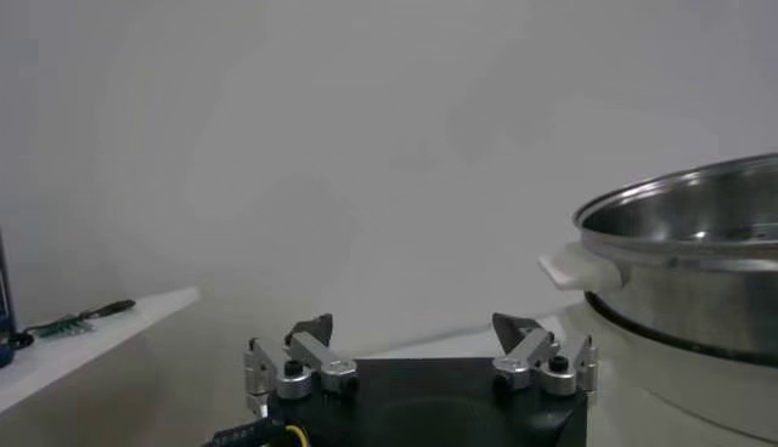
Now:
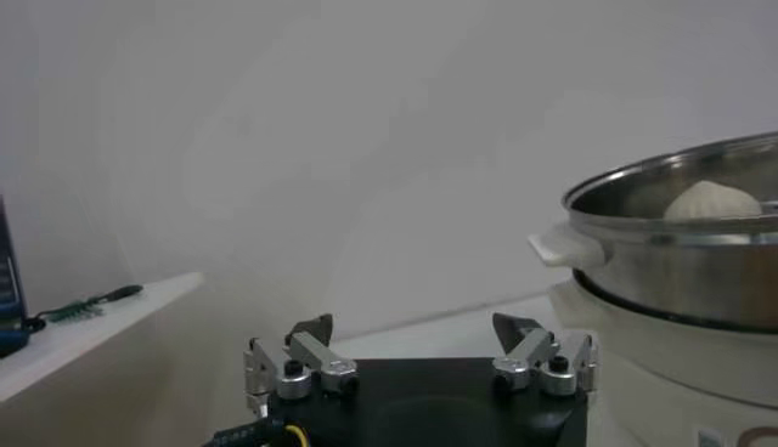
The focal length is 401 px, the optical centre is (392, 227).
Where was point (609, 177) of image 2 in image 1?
[624, 194]
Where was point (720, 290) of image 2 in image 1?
[751, 321]
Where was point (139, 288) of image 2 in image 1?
[131, 303]
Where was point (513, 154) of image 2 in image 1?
[519, 170]
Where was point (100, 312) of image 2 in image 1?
[90, 328]
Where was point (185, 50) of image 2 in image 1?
[188, 61]
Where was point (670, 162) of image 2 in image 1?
[687, 179]
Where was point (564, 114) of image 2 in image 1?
[572, 130]
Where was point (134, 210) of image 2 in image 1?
[132, 222]
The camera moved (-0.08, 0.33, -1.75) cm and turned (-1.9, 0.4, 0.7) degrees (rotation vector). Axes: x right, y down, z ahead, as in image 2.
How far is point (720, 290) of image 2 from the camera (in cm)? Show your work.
Same point in image 1: (751, 321)
Lens distortion: small
Without the rotation = (751, 321) rotated by (1.9, -0.4, -0.7) degrees = (745, 302)
Shift in x = 745 - 720 = 25 px
Pixels from centre = 745 - 392 = 353 px
Depth = (focal length * move right - pixels from centre * move ahead) / shift = (401 * (-0.08) - 353 * (-1.75)) / 25 = (-32.08 - (-617.75)) / 25 = 585.67 / 25 = 23.4 cm
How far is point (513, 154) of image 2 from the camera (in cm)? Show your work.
Same point in image 1: (519, 170)
Lens distortion: small
Without the rotation = (519, 170) rotated by (1.9, -0.4, -0.7) degrees = (516, 155)
Shift in x = 516 - 513 = 3 px, too small to triangulate
Depth by eye: about 65.8 cm
